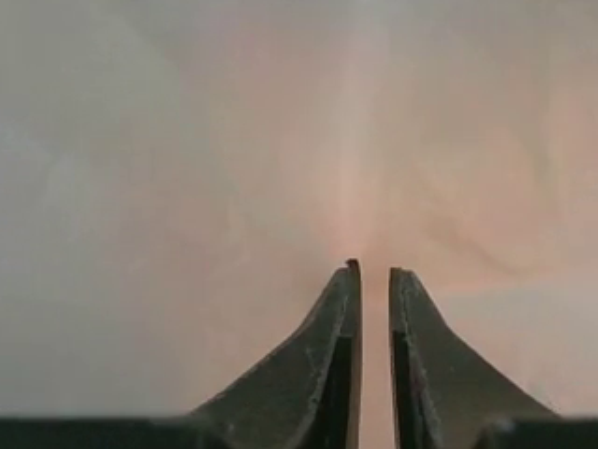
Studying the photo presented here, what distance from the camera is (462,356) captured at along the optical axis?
3.89 inches

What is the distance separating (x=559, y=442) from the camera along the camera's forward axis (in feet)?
0.114

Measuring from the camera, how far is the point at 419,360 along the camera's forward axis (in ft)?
0.320

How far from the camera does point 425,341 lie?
0.105m

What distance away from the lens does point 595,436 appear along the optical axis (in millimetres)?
34
